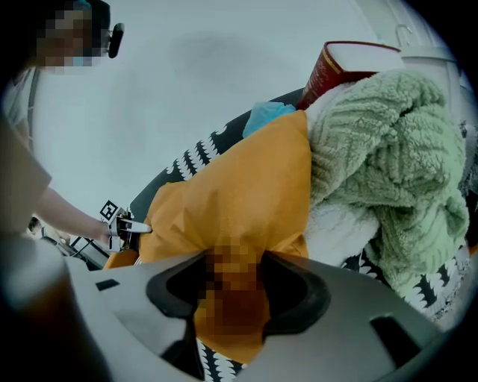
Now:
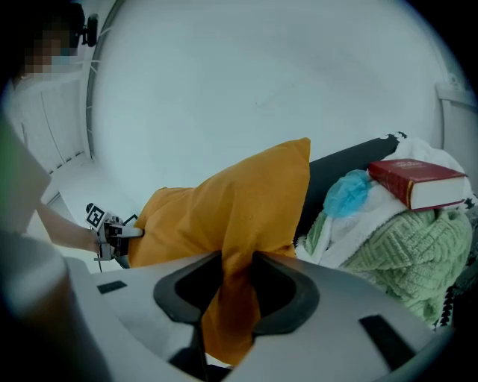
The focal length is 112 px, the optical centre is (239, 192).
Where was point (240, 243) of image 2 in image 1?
moved
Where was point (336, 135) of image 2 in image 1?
[274, 97]
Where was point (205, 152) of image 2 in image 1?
[146, 135]
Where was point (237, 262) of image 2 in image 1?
moved
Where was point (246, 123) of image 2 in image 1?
[184, 96]
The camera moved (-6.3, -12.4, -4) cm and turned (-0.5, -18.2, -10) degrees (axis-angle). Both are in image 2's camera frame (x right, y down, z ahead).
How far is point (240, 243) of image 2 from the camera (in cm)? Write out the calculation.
Same point in image 1: it moved, so can't triangulate
Depth ≈ 9.7 cm
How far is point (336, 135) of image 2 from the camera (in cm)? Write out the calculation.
Same point in image 1: (274, 97)
Lens distortion: too large to triangulate
Depth ≈ 32.1 cm
